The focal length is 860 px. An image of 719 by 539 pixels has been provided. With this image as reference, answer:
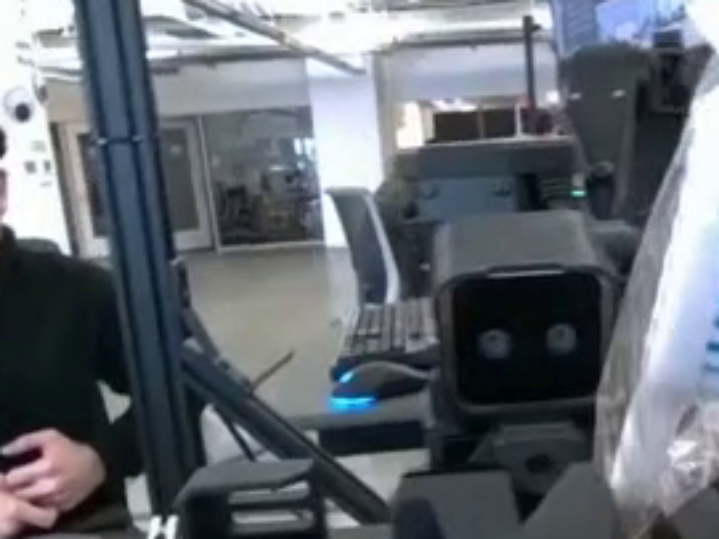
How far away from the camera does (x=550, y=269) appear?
0.709 ft

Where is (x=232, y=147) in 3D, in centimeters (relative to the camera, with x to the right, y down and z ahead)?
(-72.1, -71.6, 555.0)

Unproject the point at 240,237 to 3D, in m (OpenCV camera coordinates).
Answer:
(-0.697, -0.181, 5.639)

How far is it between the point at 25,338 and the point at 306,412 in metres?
0.417

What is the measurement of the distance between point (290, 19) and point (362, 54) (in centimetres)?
47.3

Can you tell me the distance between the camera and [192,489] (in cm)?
22.4

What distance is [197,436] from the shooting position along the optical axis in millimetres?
673

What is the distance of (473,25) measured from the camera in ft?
17.065

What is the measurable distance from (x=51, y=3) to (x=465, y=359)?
15.732 ft

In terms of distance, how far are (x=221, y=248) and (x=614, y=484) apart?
5.649 meters

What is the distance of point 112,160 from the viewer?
0.650m

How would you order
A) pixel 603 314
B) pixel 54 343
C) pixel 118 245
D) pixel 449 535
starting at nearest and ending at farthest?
pixel 449 535
pixel 603 314
pixel 118 245
pixel 54 343

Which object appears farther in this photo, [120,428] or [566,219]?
[120,428]

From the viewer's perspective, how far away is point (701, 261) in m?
0.082

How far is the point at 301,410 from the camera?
1.071 metres

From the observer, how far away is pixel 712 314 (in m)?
0.083

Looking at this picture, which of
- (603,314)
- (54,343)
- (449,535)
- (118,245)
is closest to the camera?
(449,535)

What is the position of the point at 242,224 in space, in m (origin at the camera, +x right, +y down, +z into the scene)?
(-0.672, -0.260, 5.577)

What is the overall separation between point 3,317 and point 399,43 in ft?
14.389

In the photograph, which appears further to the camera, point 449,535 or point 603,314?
point 603,314

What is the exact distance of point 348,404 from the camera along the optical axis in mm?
1074
